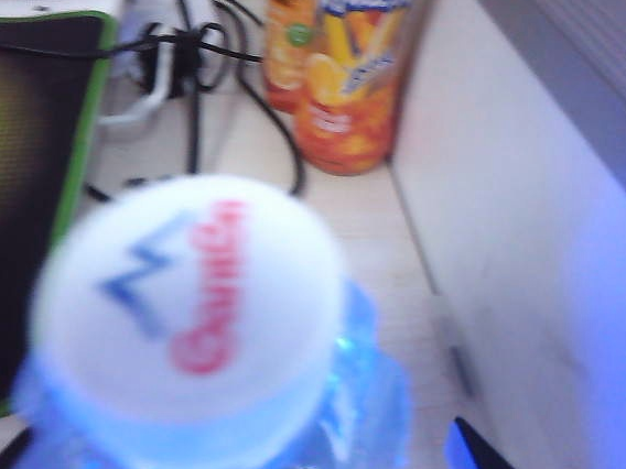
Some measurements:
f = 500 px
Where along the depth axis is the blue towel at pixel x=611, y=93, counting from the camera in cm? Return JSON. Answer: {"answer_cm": null}
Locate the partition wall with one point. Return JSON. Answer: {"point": [519, 215]}
